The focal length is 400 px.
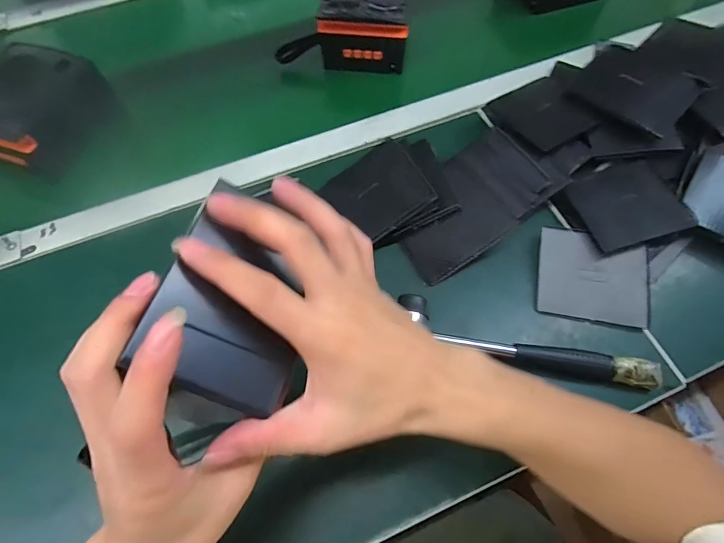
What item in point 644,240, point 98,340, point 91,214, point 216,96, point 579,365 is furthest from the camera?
point 216,96

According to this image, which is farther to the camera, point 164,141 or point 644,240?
point 164,141

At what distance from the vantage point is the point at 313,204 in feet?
0.776

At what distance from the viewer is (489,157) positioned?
46.5 centimetres

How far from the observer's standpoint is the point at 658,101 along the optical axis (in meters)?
0.475

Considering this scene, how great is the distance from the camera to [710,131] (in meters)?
0.473

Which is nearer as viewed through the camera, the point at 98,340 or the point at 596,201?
the point at 98,340

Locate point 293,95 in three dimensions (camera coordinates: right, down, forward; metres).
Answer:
(-0.106, -0.273, 0.623)

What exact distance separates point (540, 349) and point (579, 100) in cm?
31.6

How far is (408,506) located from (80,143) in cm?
64.8

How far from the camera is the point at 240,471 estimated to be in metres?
0.214

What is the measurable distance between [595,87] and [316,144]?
35.1 cm

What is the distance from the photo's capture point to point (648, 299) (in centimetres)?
41.0

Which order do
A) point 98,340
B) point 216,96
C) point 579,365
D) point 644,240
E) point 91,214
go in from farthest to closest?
point 216,96
point 91,214
point 644,240
point 579,365
point 98,340

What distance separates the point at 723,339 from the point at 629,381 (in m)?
0.130

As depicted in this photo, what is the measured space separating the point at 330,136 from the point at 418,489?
0.417 meters

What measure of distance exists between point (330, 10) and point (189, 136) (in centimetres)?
29.3

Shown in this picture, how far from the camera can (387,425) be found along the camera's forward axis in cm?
22.3

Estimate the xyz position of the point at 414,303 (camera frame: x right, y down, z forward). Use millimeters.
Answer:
(52, 32, 403)

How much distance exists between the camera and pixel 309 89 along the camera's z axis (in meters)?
0.618

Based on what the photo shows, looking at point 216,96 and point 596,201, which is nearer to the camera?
point 596,201

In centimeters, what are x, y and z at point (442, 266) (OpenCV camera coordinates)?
(8.7, -0.6, 43.2)

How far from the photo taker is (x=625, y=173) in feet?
1.537
